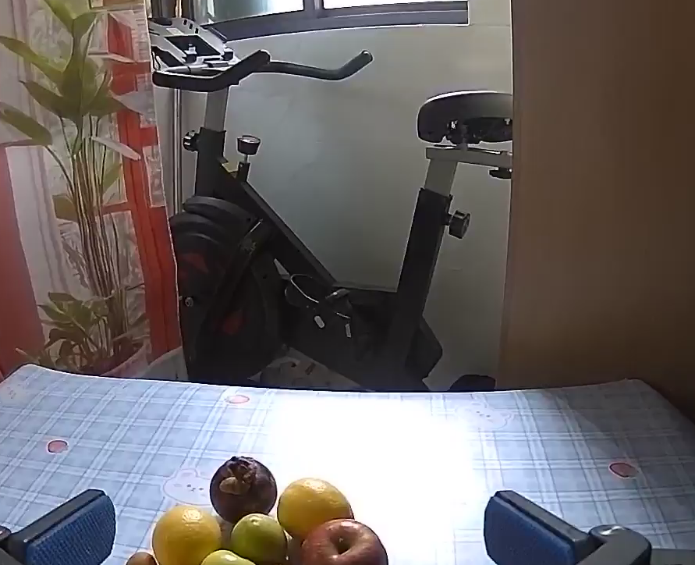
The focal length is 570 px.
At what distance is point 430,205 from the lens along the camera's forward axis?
113.0 cm

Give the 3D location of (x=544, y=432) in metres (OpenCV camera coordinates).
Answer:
(0.219, 0.159, 0.600)

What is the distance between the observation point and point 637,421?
0.60 metres

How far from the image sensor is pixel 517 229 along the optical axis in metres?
0.73

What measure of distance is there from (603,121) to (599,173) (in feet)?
0.21

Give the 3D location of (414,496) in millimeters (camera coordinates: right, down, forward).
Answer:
(65, 196, 513)

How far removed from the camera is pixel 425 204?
1.13 metres

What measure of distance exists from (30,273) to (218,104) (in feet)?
1.92

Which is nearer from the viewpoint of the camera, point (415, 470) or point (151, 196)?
point (415, 470)

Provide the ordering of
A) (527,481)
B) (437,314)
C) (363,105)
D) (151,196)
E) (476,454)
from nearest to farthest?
(527,481) < (476,454) < (151,196) < (363,105) < (437,314)

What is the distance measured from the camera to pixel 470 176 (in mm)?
1417

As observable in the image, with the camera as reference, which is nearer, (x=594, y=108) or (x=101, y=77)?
(x=594, y=108)

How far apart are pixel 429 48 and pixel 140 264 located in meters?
0.86

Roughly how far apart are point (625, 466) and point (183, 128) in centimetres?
152.7

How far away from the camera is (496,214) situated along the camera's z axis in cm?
142.1

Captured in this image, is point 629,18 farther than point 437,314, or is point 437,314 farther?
point 437,314

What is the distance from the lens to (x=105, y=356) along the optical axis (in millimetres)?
1247

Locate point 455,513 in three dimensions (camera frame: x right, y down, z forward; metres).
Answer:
(0.100, 0.204, 0.488)

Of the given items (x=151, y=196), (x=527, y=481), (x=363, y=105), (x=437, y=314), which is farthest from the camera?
(x=437, y=314)

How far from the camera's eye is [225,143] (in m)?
1.43

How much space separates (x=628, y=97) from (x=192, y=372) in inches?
52.34

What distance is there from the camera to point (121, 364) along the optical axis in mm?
1285

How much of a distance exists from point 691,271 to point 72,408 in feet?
2.59
